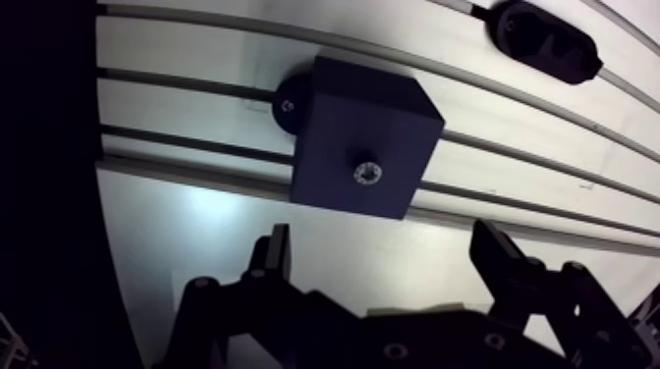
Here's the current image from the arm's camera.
1. How broad is the dark blue block seen at [363, 137]?
About 76 mm.
2. Which is the more faraway one, the slotted table seen at [196, 107] or the black holder seen at [546, 40]?
The slotted table.
